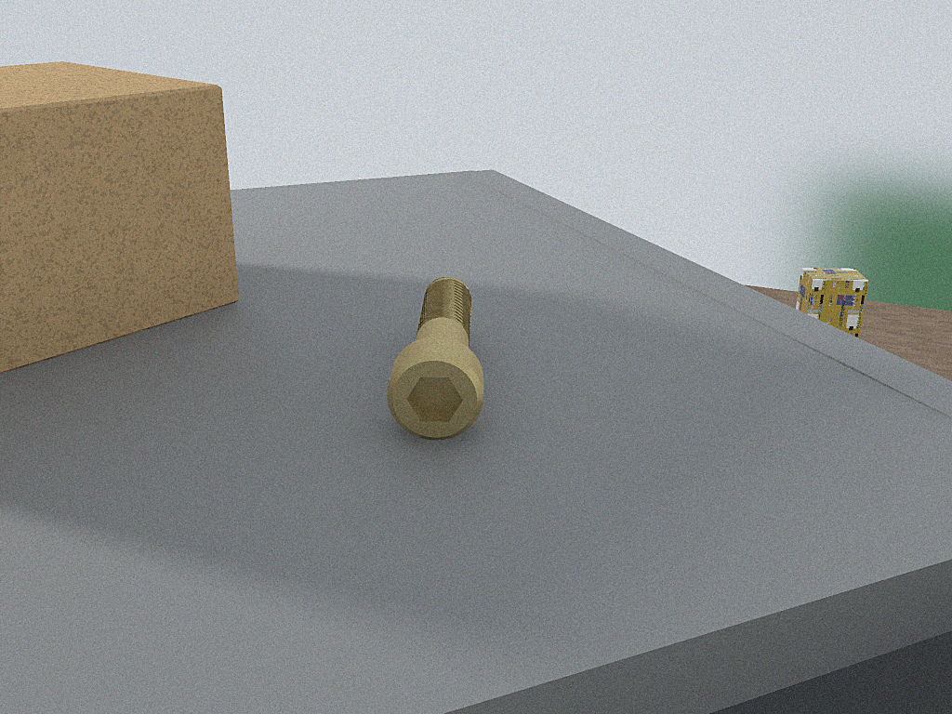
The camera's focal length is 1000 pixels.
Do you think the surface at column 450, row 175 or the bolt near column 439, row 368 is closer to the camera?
the bolt near column 439, row 368

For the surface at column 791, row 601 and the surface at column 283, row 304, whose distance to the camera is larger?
the surface at column 283, row 304

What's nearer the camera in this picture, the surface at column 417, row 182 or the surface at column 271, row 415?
the surface at column 271, row 415

